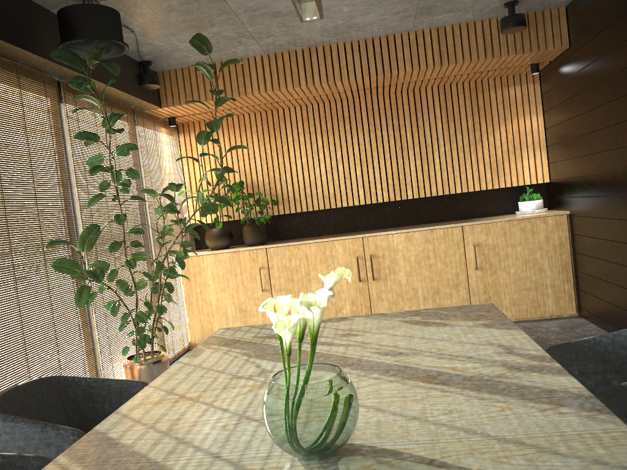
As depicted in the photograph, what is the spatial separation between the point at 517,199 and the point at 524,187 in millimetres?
184

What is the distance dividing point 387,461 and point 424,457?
0.10 metres

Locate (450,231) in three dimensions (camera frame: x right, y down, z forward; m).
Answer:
(1.67, -0.04, 6.64)

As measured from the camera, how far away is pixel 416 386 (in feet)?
6.93

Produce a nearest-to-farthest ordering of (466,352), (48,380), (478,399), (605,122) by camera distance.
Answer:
(478,399), (466,352), (48,380), (605,122)

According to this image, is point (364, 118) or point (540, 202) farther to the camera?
point (364, 118)

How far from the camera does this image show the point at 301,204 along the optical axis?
7658mm

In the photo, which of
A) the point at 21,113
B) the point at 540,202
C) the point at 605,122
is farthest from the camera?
the point at 540,202

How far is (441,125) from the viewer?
23.5 feet

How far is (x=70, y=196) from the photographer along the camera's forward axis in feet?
15.7

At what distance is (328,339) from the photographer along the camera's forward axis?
3021 mm

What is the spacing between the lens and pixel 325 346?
2894 mm

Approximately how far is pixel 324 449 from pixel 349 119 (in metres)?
6.38

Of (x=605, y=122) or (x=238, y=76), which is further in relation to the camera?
(x=238, y=76)

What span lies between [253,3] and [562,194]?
14.2 feet

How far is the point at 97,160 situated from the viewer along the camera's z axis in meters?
4.95

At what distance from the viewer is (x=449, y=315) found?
326 centimetres

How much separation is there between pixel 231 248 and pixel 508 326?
479cm

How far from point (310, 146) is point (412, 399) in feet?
18.7

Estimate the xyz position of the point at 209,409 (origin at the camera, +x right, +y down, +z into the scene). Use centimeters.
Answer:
(-41, 69, 213)

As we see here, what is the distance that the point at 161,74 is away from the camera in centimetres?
642

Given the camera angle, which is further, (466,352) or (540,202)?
(540,202)

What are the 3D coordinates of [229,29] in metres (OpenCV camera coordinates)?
(-0.82, -2.00, 5.30)
